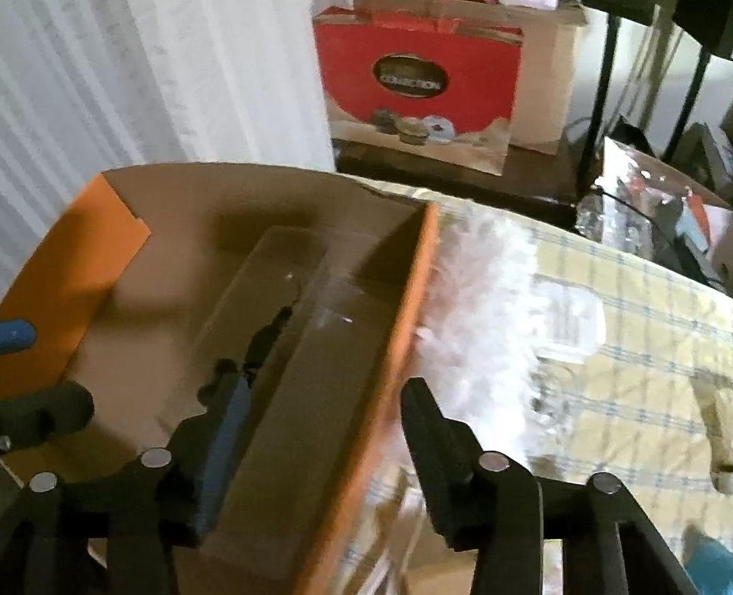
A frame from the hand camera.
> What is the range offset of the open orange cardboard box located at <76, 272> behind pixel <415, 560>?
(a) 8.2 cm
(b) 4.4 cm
(a)
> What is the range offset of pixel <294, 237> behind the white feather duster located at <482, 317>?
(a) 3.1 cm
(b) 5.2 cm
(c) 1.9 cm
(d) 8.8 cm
(d)
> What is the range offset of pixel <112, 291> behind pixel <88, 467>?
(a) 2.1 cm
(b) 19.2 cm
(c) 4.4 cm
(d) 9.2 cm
(d)
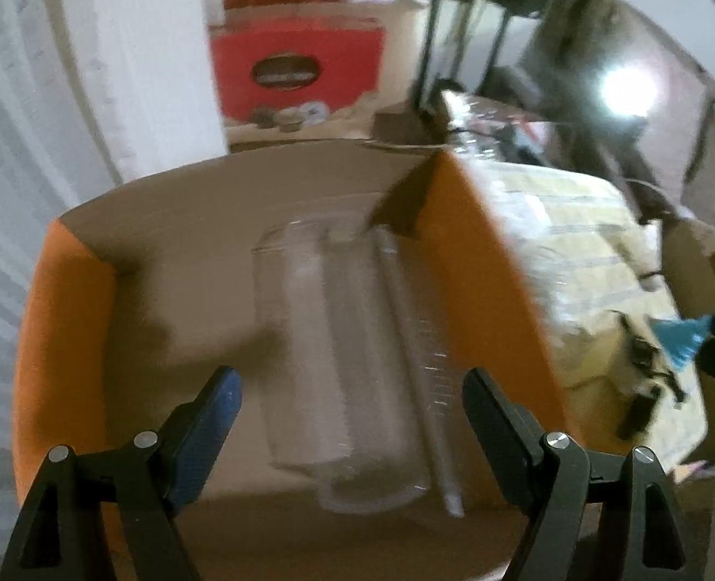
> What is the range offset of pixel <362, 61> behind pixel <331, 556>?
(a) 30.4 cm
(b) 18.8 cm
(a)
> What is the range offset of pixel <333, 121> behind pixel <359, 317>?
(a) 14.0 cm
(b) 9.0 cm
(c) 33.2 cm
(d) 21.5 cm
(c)
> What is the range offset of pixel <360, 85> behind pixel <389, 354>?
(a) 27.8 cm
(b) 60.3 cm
(a)
